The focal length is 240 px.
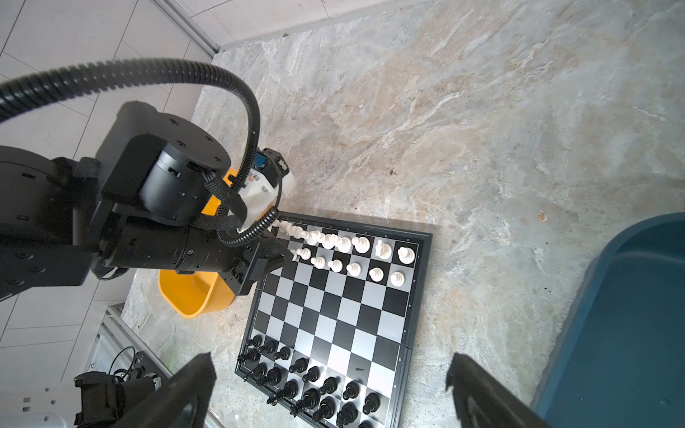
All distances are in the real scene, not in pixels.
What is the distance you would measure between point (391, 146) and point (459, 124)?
9.0cm

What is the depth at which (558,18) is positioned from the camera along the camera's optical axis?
323mm

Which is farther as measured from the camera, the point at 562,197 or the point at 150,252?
the point at 562,197

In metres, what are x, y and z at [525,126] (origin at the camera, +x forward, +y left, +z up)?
(0.303, -0.213, 0.095)

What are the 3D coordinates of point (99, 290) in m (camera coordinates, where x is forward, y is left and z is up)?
(0.582, 0.637, -0.186)

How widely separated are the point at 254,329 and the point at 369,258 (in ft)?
0.70

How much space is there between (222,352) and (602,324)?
0.50 m

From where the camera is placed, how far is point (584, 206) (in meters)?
0.26

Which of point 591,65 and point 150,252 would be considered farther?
point 591,65

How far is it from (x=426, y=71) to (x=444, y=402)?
408 millimetres

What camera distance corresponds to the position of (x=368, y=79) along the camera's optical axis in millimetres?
425

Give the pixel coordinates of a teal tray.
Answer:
(631,315)

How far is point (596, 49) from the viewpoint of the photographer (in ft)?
0.97

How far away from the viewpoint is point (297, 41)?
0.54 metres

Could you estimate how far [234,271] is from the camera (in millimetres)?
258

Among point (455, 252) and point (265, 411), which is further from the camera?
point (265, 411)

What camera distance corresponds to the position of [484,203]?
297mm

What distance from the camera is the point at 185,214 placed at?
0.19 m
